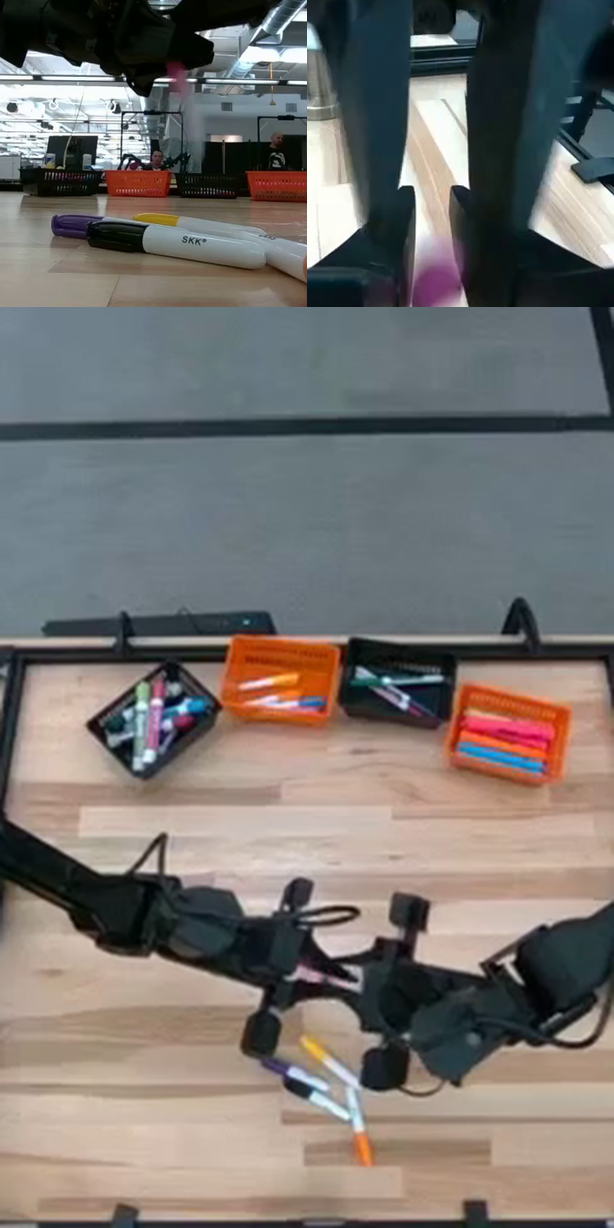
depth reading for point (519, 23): 0.083 m
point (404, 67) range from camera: 0.067 m
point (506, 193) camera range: 0.071 m
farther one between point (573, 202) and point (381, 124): point (573, 202)
